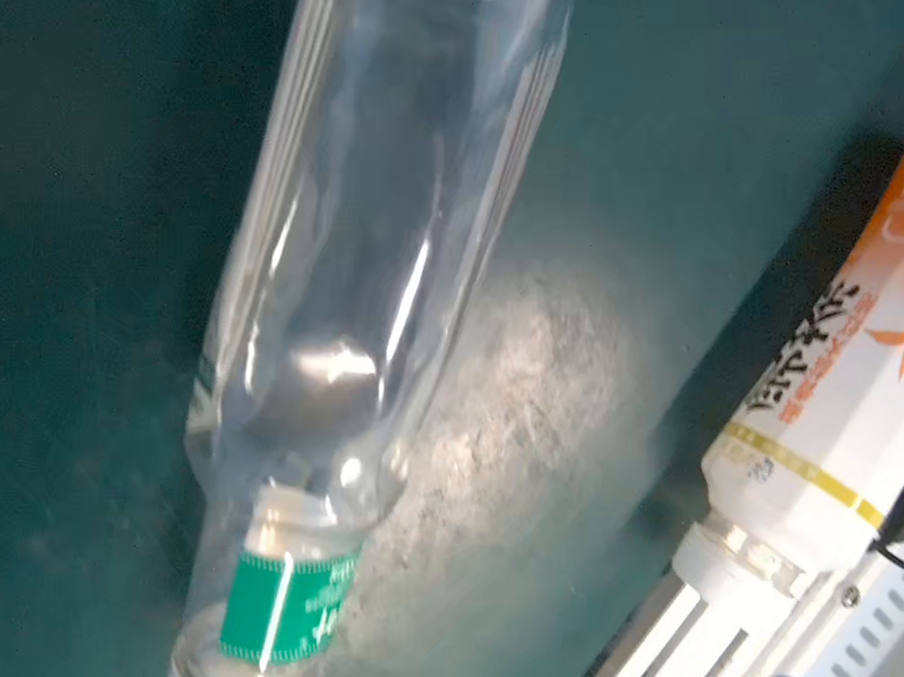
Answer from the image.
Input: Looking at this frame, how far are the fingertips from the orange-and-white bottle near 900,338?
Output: approx 18 cm
